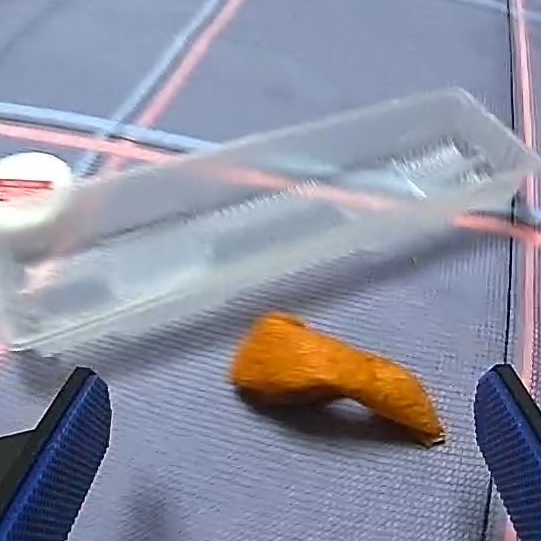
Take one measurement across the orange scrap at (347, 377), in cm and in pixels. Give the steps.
Real span ≈ 4.9 cm
Edge pixels: (235, 351), (431, 397)
Apparent span = √((431 − 235)² + (397 − 351)²) = 201 px
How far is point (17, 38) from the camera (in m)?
0.276
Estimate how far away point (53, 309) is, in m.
0.171
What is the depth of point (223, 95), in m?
0.244
